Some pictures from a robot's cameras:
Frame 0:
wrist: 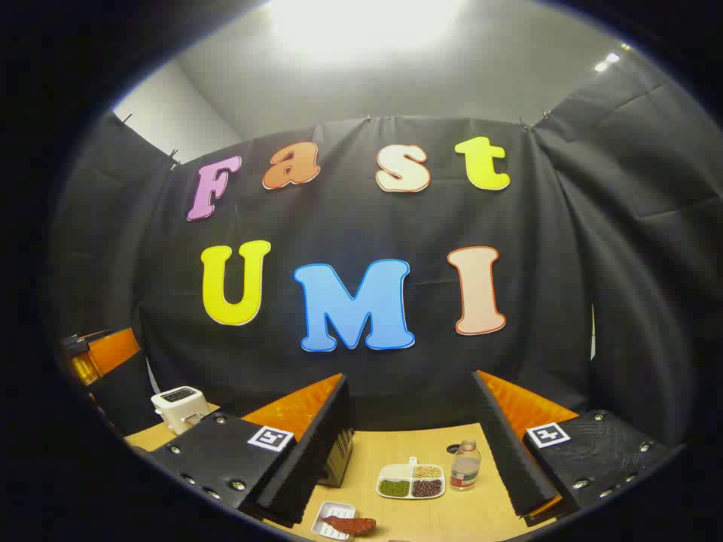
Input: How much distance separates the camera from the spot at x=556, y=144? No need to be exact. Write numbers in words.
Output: Fifty-six centimetres
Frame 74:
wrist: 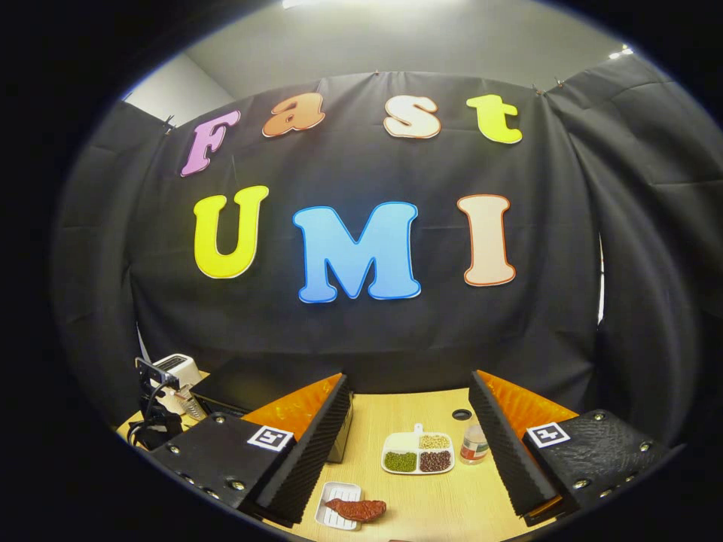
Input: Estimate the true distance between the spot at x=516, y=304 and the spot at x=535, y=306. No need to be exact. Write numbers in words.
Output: Seven centimetres
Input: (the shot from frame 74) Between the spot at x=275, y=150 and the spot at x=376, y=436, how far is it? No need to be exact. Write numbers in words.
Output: Ninety-five centimetres
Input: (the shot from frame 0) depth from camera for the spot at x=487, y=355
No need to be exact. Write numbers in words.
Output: Sixty-one centimetres
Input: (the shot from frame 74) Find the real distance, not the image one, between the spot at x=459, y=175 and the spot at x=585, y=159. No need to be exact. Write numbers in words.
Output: Forty-seven centimetres
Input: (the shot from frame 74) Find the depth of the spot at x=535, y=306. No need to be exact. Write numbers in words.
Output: Fifty-eight centimetres
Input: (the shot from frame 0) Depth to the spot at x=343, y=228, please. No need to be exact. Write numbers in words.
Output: Seventy-three centimetres
